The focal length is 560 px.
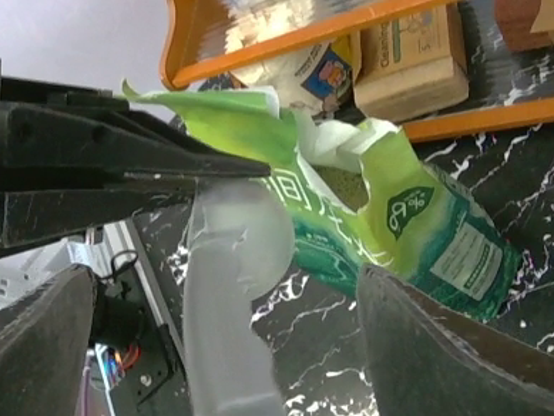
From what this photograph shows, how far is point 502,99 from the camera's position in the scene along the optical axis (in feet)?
1.79

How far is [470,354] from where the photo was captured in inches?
3.48

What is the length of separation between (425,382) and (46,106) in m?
0.18

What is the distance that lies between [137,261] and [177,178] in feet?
1.85

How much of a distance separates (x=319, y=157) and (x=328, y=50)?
26.3cm

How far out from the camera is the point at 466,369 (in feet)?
0.28

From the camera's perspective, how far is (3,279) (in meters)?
0.59

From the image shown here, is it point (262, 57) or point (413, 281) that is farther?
point (262, 57)

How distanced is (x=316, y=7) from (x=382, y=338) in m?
0.45

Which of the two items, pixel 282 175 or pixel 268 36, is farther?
pixel 268 36

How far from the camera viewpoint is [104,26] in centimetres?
76.8

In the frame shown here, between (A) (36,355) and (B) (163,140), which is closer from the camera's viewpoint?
(A) (36,355)

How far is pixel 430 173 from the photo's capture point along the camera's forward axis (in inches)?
14.28

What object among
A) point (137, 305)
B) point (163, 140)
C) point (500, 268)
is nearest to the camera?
point (163, 140)

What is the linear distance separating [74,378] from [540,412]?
10.0 centimetres

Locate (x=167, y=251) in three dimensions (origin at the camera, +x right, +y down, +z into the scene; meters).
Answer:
(-0.152, 0.060, 0.765)

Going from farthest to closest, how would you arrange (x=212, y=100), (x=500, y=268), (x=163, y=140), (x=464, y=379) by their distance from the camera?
(x=500, y=268), (x=212, y=100), (x=163, y=140), (x=464, y=379)

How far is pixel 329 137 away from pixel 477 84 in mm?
281

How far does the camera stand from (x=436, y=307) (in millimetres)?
112

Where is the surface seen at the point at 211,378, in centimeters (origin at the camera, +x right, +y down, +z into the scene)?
(-1.8, 4.6, 15.0)

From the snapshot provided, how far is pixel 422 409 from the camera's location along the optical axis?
104mm

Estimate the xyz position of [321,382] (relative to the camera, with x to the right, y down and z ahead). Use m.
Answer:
(0.043, 0.172, 0.556)

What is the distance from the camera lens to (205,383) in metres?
0.15
